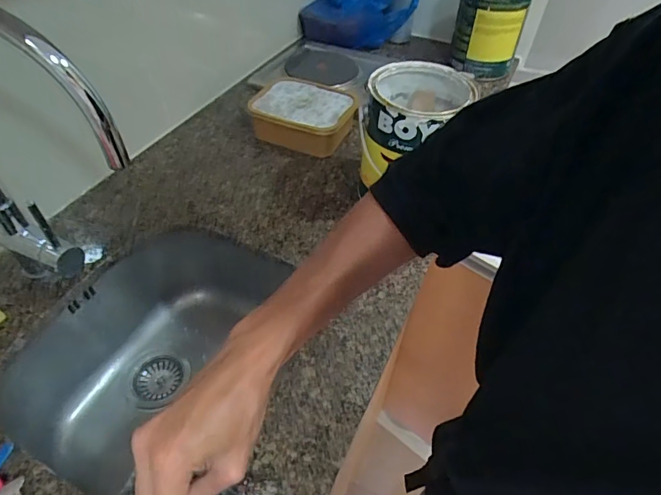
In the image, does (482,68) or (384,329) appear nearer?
(384,329)

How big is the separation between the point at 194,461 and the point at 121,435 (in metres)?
0.490

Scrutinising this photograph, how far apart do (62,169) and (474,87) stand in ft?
2.228

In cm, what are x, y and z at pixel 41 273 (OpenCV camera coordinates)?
(-40.6, 3.7, 60.3)

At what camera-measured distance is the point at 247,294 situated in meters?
0.750

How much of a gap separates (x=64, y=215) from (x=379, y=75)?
542mm

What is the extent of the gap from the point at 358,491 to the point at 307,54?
120.5 centimetres

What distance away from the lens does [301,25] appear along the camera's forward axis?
1053mm

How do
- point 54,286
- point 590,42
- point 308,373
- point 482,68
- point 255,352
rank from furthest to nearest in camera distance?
point 590,42 > point 482,68 > point 54,286 > point 308,373 > point 255,352

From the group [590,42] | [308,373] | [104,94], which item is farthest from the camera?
[590,42]

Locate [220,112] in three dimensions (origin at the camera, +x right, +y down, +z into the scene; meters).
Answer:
(-0.233, -0.286, 0.910)

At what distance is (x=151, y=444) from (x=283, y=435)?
24.5 cm

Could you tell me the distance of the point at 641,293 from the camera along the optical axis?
0.293m

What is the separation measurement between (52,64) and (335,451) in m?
0.466

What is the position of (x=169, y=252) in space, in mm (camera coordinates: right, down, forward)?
(-262, 8, 700)

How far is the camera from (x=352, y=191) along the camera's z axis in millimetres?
767

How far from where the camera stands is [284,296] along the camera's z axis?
34.4 cm

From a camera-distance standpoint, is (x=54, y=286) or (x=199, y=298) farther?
(x=199, y=298)

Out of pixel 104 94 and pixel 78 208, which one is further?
pixel 104 94

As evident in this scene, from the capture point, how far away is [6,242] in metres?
0.567

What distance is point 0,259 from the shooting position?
625mm

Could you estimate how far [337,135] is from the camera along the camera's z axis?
0.814 metres

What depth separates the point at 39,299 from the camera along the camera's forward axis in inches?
23.64
